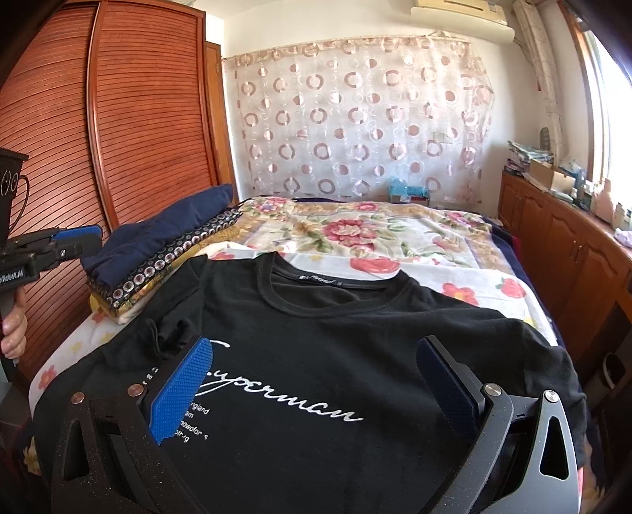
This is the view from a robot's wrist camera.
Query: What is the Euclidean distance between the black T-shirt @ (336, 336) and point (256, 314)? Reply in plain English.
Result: My estimate is 112 mm.
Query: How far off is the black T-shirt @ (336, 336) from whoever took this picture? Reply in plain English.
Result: 268 mm from the camera.
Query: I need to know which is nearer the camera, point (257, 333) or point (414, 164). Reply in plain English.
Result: Point (257, 333) is nearer the lens.
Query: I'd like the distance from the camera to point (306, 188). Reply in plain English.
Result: 2151 mm.
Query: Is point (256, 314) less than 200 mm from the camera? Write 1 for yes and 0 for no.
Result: 0
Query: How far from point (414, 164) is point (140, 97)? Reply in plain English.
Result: Approximately 1911 mm.
